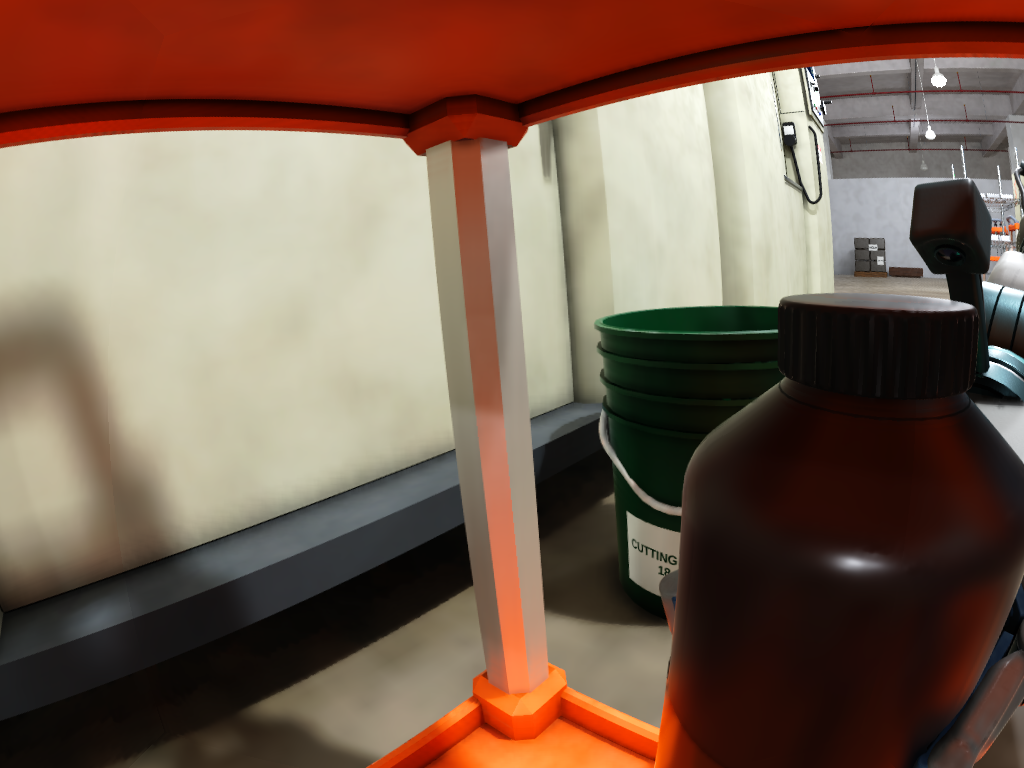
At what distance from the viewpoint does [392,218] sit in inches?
22.81

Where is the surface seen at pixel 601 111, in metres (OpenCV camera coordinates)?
(0.147, -0.446, 0.754)

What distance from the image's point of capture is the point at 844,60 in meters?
0.12

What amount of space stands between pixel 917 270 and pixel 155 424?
1594.7 centimetres

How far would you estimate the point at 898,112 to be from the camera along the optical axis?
1128.4 centimetres

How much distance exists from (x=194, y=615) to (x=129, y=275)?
30.7 centimetres

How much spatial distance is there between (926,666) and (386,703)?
1.807 feet

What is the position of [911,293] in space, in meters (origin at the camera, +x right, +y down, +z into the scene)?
(5.491, -1.244, 5.511)

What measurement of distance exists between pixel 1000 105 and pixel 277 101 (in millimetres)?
19033

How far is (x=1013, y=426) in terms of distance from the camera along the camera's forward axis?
0.11 metres

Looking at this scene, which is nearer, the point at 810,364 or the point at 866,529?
the point at 866,529

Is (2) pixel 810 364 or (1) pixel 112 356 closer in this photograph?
(2) pixel 810 364

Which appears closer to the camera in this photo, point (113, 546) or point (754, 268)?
point (113, 546)

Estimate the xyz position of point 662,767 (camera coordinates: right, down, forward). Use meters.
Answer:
(0.045, 0.114, 0.119)

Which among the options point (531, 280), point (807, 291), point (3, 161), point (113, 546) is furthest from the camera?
point (807, 291)

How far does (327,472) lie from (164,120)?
0.46 meters

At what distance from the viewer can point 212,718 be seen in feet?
1.39

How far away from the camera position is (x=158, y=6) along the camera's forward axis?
0.263 feet

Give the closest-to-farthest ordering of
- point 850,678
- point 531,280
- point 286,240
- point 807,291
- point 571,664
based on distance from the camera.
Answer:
point 850,678
point 286,240
point 571,664
point 531,280
point 807,291

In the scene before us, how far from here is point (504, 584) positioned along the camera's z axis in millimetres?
257

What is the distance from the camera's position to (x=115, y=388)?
0.37m

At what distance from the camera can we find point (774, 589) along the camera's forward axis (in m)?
0.08

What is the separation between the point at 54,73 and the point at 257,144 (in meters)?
0.41
